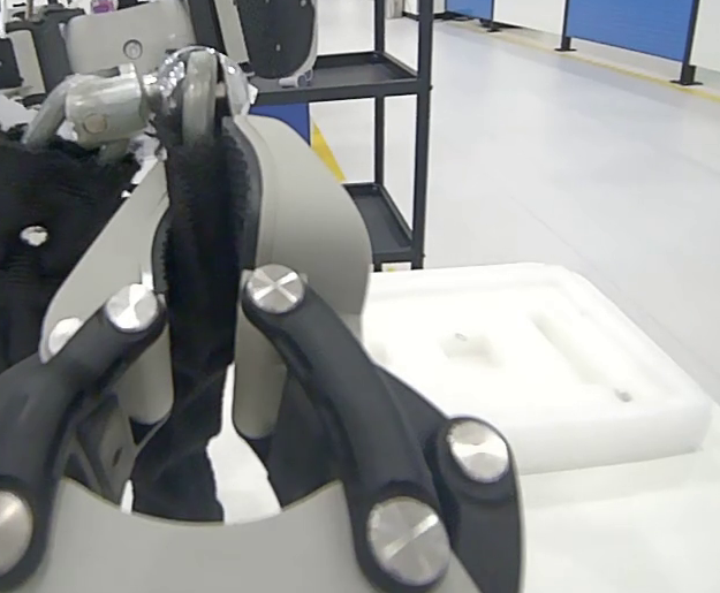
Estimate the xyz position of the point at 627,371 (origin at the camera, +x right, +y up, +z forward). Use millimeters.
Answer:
(208, -56, 523)

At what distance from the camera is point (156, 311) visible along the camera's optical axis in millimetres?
85

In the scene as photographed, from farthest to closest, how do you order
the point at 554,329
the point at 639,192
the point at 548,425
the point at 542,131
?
the point at 542,131, the point at 639,192, the point at 554,329, the point at 548,425

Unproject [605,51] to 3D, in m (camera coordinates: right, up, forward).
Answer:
(1.871, 1.842, 4.387)

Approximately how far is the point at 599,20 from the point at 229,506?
449.3cm

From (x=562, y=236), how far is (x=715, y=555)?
1.726 metres

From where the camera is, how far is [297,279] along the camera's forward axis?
0.092 m

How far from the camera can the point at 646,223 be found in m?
2.165

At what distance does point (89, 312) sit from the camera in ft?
0.280

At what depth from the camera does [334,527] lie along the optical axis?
7.1 cm

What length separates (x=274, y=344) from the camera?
0.088 m

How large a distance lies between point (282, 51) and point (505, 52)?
510.4 cm

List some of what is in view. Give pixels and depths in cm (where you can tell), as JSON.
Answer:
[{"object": "foam tray", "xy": [542, 343], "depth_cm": 55.6}, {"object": "lock", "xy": [105, 105]}]

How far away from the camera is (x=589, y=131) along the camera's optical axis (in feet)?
9.779

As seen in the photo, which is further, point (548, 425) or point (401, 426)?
point (548, 425)

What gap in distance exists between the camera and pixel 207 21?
211mm

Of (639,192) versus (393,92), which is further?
(639,192)

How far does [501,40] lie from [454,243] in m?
3.919
